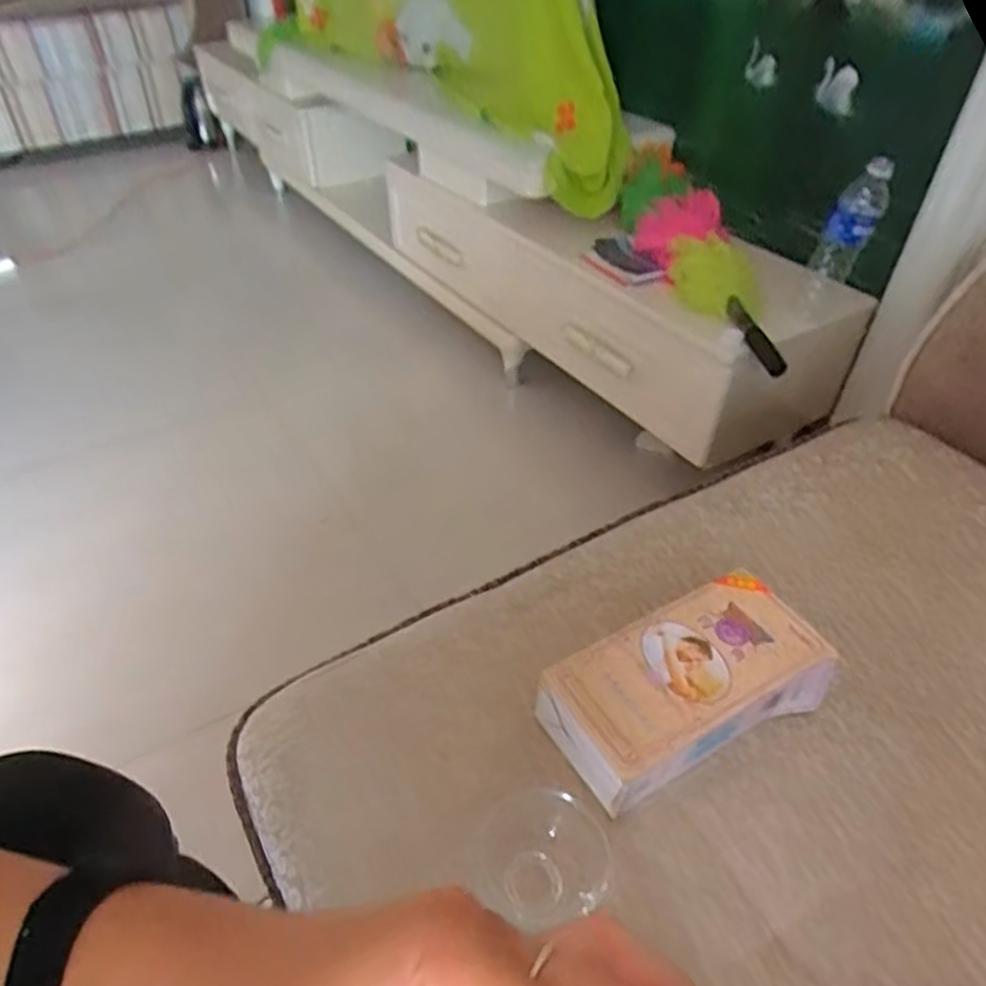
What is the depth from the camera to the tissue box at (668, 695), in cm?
51.4
